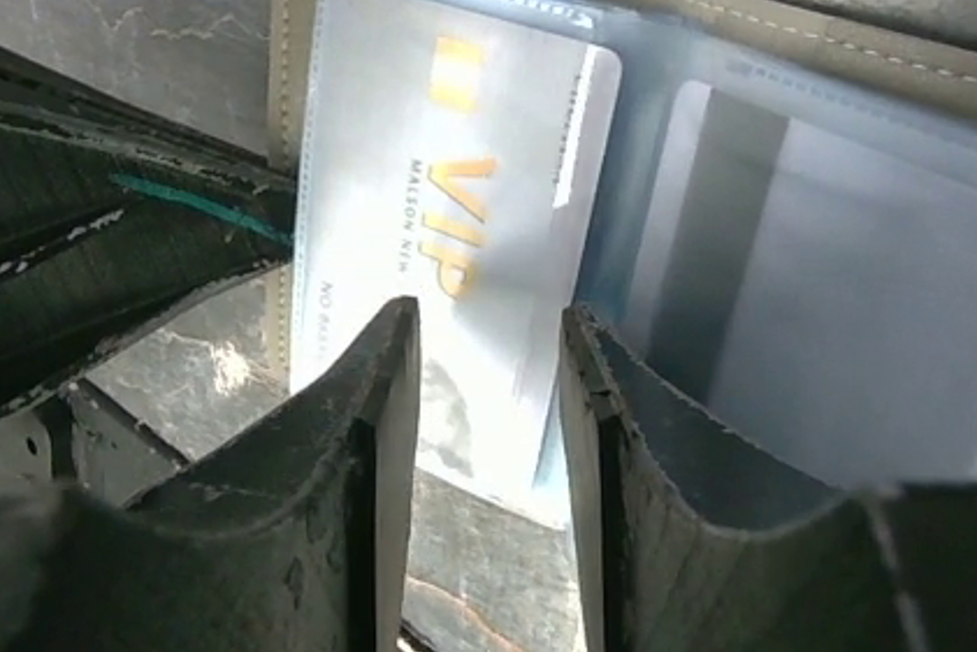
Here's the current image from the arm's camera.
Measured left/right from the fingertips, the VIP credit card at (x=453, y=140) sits 0.2 inches to the left.
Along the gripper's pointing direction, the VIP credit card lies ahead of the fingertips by 0.9 inches.
